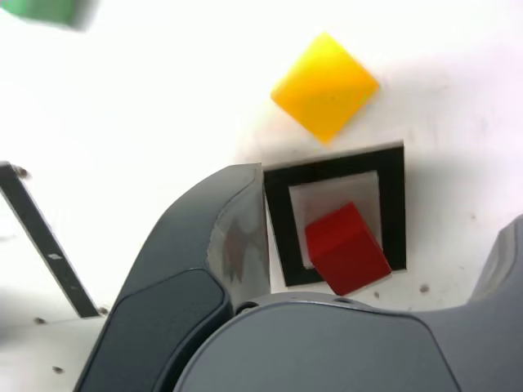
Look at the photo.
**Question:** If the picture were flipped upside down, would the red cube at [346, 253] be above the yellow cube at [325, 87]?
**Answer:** yes

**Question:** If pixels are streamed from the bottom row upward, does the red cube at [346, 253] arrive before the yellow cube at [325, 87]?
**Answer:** yes

